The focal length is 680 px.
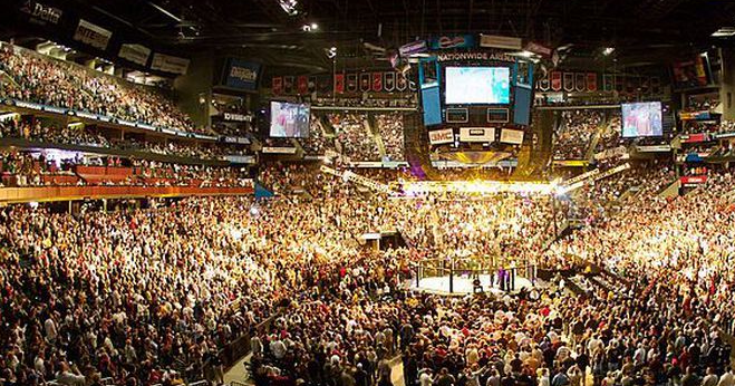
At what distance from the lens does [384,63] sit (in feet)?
184

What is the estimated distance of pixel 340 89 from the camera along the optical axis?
57224 mm

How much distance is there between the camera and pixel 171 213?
32.5 meters

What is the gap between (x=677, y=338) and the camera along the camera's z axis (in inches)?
580

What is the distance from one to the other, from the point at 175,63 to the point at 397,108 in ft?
53.1

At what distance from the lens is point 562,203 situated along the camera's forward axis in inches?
1867

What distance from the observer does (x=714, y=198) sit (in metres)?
37.1

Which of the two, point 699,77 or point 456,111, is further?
point 699,77

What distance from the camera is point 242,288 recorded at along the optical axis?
23.9m

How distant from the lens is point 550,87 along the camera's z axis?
5722 cm

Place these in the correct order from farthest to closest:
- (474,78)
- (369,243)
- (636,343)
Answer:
(369,243) > (474,78) > (636,343)

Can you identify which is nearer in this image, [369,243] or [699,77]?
[369,243]

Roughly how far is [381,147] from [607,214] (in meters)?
20.9

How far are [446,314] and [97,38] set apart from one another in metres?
28.4

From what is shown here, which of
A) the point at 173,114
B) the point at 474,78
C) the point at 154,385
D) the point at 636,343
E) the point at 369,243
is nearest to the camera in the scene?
the point at 154,385

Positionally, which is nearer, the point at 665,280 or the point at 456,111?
the point at 665,280

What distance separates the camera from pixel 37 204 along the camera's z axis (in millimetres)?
30845

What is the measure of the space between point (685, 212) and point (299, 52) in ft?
101

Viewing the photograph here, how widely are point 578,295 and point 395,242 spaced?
15.5 m

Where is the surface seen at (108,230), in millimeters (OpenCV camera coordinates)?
(-9114, 1317, 25917)

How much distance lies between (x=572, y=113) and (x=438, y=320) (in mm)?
43322

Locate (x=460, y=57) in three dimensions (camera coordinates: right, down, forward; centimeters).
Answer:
(453, -657, 3277)

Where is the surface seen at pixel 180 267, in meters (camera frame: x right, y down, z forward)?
(-6.22, 2.49, 24.23)
